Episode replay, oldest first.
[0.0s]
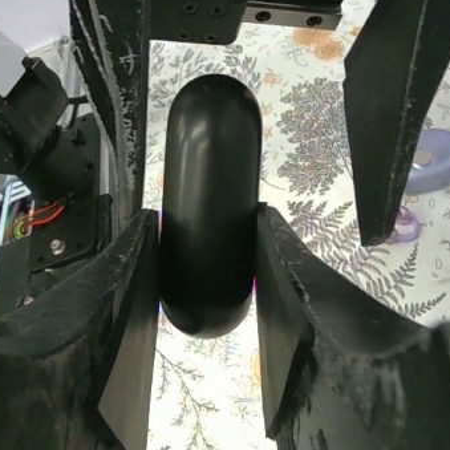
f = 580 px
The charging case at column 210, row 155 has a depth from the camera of 13.6 centimetres.
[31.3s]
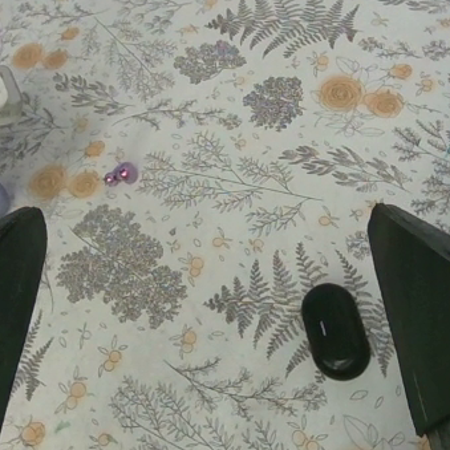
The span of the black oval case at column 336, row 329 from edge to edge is 4.0 centimetres.
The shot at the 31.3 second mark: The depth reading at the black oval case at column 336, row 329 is 39.3 centimetres.
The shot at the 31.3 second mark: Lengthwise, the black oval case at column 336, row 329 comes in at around 6.6 centimetres.
